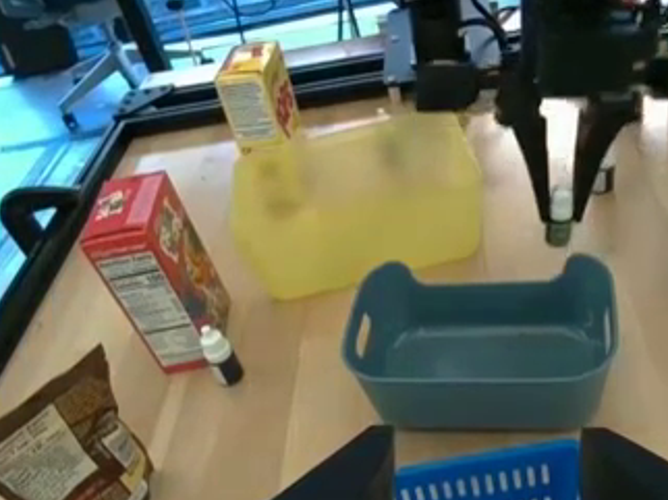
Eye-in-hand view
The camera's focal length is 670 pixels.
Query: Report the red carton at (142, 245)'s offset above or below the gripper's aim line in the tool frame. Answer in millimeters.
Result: Move 30 millimeters down.
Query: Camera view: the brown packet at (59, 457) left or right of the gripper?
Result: I'm going with left.
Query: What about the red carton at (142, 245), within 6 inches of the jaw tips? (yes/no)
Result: No.
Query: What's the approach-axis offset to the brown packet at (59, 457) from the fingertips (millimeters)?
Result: Estimated 214 millimeters.
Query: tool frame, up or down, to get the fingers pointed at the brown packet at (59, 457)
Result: Shift down.
